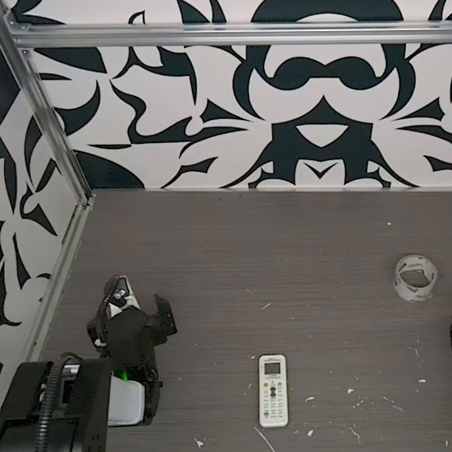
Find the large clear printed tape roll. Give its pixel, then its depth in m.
(408, 292), 1.008 m
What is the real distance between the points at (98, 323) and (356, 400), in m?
0.471
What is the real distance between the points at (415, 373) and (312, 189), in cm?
52.8
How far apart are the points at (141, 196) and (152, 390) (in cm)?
64.5
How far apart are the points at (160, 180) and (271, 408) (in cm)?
65.9
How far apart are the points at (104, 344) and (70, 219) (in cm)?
63.6
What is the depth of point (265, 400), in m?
0.877
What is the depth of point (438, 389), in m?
0.918
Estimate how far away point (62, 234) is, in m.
1.207
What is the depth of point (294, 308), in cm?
102.4
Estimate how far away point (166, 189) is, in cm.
126.2
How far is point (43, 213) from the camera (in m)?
1.104
